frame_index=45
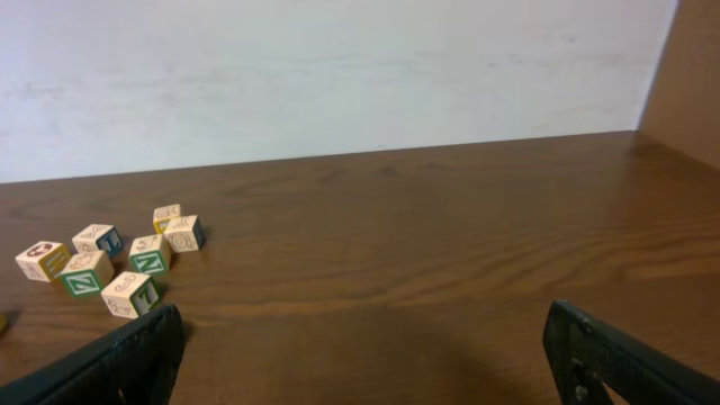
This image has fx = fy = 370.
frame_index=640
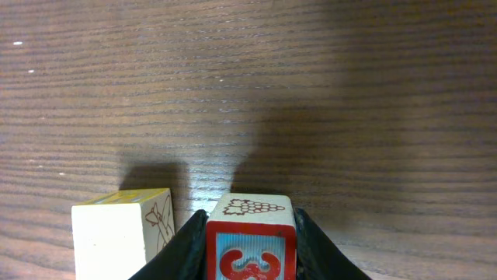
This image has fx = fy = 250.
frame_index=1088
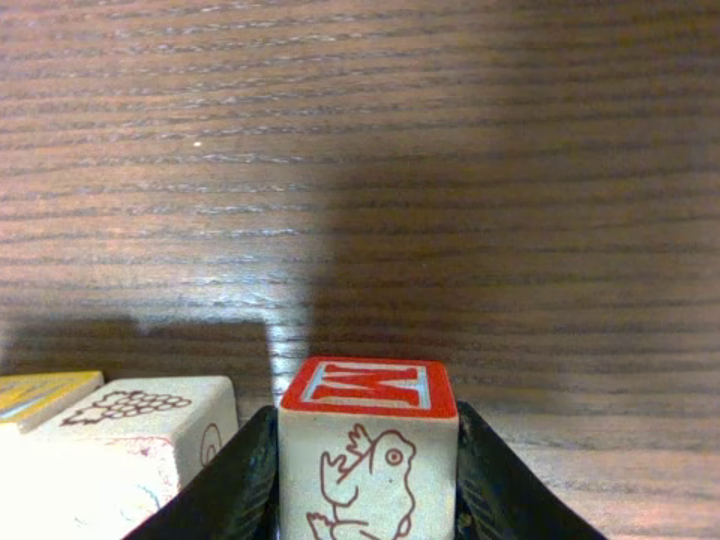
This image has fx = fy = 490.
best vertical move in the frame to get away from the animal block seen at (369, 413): down
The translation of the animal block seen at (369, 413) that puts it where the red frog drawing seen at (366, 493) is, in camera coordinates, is 0.1 centimeters to the left, 1.3 centimeters down and 0.1 centimeters back.
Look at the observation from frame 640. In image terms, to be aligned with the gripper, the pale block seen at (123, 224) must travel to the right.
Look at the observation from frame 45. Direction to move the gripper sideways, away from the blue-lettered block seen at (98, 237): right.
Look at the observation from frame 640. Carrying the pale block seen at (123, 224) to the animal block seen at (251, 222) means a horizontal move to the right in the frame.
